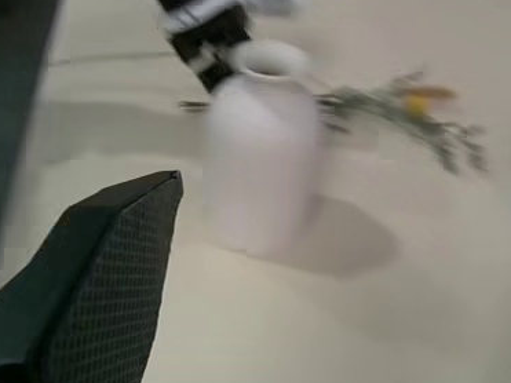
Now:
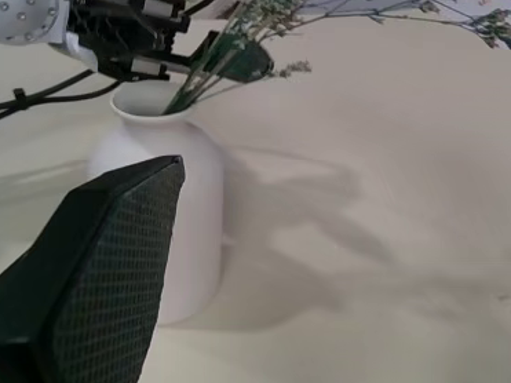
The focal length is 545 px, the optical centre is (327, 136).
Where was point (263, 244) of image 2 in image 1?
[348, 198]
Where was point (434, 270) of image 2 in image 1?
[509, 253]
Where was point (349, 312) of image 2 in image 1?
[418, 275]
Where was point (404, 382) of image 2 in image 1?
[458, 349]
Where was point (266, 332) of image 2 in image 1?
[338, 279]
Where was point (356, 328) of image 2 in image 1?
[421, 292]
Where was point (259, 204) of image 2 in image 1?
[351, 160]
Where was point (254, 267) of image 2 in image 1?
[336, 218]
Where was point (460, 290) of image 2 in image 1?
out of view
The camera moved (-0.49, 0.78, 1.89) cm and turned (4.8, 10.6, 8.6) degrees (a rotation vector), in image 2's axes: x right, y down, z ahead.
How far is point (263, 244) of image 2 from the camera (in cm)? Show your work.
Same point in image 1: (348, 198)
Lens distortion: small
Corrected for the turn = (348, 198) rotated by (-4.8, -10.6, -8.6) degrees = (259, 249)
Shift in y = 249 - 244 = 5 px, too small to triangulate
Estimated depth ≈ 41.5 cm
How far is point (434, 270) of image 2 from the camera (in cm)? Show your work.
Same point in image 1: (509, 253)
Lens distortion: small
Corrected for the turn = (509, 253) rotated by (-4.8, -10.6, -8.6) degrees = (423, 274)
Shift in x = 423 - 434 = -11 px
Pixels from centre = 423 - 327 = 96 px
Depth = (focal length * move right - pixels from centre * move ahead) / shift = (545 * (-0.49) - 96 * 1.89) / (-11) = (-267.05 - 181.44) / (-11) = -448.49 / (-11) = 40.8 cm
